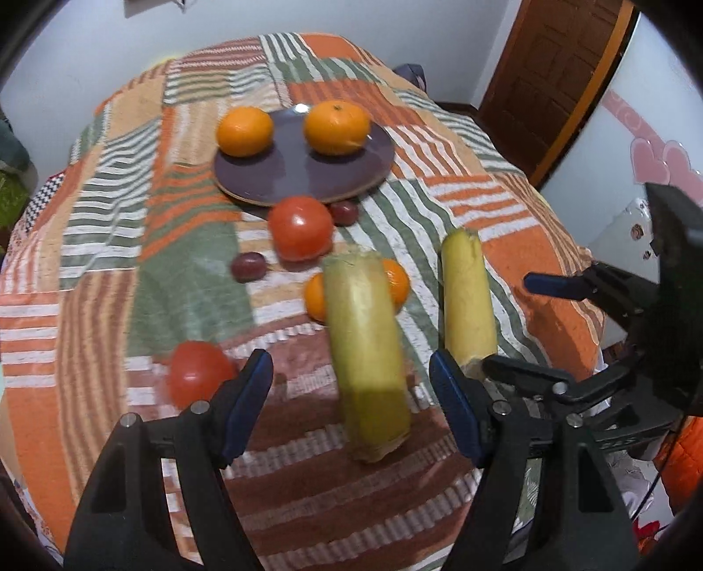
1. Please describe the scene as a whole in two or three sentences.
A surface covered with a striped patchwork cloth holds round orange fruits, red tomatoes, two long yellow-green cylindrical items, small dark oval items and a plate. The dark jaws of one gripper extend from the bottom of the view, and another dark gripper reaches in from the right. Pale walls and a brown door are visible in the background.
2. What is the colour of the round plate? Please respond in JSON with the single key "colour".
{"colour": "purple"}
3. The purple plate at pixel (299, 176) is how far from the tomato at pixel (301, 229)?
around 0.102 metres
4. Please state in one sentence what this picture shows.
The picture shows black robotic grippers over a patchwork-patterned cloth on which a plate and several fruit- and vegetable-like items are placed.
